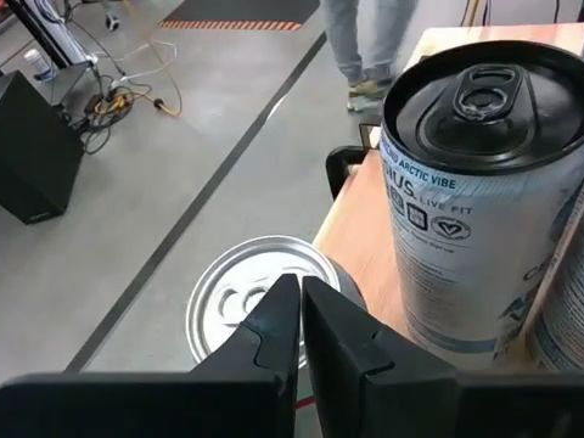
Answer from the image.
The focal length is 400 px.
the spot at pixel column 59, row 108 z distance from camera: 2.51 m
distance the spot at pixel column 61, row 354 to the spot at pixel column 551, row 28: 1.76 m
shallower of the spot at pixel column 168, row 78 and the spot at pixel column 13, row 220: The spot at pixel column 13, row 220
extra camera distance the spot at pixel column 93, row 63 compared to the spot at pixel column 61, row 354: 1.31 m
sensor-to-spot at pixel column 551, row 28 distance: 0.56 m
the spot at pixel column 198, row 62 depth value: 2.60 m
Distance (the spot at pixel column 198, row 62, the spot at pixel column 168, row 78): 0.23 m
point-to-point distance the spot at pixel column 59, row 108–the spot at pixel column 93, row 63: 0.51 m
